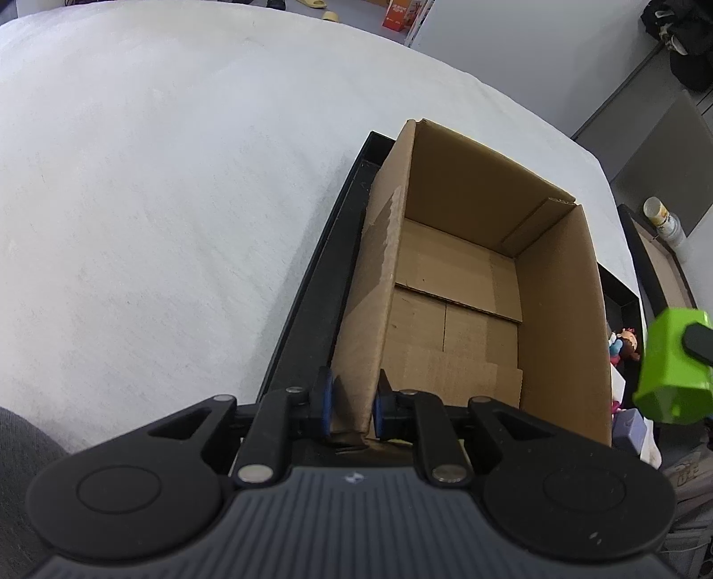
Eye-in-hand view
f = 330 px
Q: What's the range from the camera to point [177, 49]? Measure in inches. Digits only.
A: 12.0
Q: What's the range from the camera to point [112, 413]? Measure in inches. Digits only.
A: 5.4
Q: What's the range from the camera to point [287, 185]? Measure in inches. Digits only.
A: 9.3
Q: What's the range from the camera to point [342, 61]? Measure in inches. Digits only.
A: 14.2
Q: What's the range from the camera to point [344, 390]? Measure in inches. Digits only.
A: 5.6
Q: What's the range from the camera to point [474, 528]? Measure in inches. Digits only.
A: 1.7
